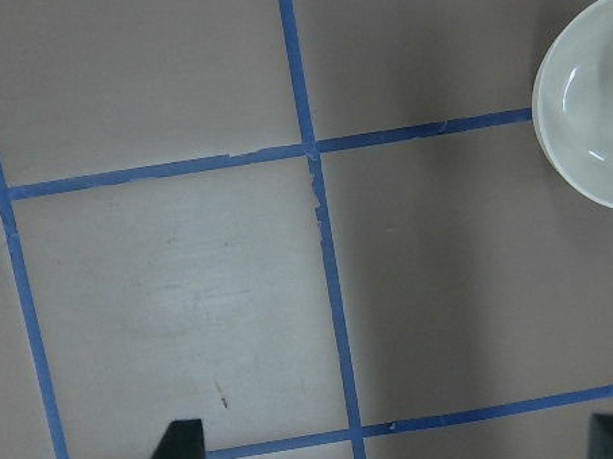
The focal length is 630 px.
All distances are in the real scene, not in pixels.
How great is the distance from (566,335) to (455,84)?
0.225m

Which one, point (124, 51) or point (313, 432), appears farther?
point (313, 432)

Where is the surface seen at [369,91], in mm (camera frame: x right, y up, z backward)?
(48, 106, -474)

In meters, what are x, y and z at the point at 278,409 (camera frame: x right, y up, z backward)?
(-0.022, -0.148, -0.523)

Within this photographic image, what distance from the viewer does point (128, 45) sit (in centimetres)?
47.2

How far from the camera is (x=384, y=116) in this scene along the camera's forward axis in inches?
18.80

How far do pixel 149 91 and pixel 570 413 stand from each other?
43.0 cm

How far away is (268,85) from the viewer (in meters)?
0.475

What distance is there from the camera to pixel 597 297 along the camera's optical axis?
50.1 centimetres

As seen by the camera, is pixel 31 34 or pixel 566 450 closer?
pixel 31 34

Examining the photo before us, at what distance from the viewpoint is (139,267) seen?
0.504 meters

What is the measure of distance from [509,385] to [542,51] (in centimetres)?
27.0

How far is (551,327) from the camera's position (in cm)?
50.6

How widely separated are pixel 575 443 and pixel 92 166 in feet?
1.493

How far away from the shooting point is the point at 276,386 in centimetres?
52.0

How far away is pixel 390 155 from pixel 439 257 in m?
0.090

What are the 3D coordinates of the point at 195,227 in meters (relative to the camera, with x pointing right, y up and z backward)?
(-0.087, 0.002, -0.497)

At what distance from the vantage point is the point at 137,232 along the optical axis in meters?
0.498

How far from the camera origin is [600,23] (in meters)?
0.433

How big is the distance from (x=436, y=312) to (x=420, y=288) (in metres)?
0.025
